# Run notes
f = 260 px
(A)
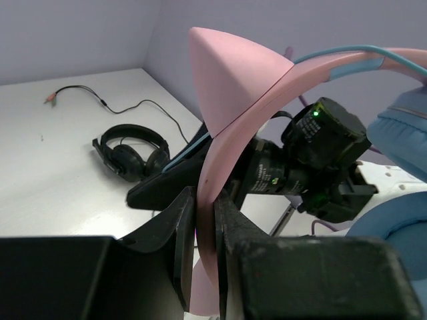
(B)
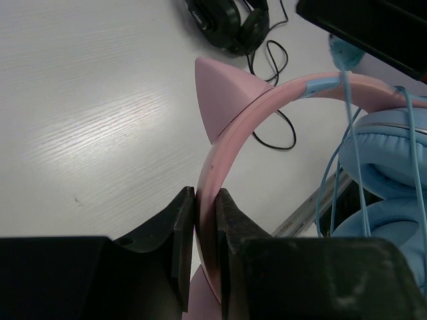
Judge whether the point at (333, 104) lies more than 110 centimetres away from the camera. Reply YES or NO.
NO
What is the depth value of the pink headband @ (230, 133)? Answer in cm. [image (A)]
about 11.2 centimetres
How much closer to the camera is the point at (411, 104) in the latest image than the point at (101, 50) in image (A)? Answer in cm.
61.8 centimetres
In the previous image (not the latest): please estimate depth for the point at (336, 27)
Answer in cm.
about 58.5 centimetres
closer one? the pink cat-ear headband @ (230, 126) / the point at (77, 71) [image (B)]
the pink cat-ear headband @ (230, 126)
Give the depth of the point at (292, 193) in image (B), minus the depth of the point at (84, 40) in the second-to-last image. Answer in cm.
-24.8 centimetres
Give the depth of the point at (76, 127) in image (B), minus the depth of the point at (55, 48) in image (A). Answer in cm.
-34.5 centimetres
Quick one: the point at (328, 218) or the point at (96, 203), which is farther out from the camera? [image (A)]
the point at (96, 203)
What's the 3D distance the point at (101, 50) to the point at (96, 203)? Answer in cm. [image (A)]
about 49.1 centimetres
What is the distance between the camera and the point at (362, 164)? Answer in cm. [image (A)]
about 34.0 centimetres
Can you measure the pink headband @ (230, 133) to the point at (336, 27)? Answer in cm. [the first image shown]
about 61.8 centimetres
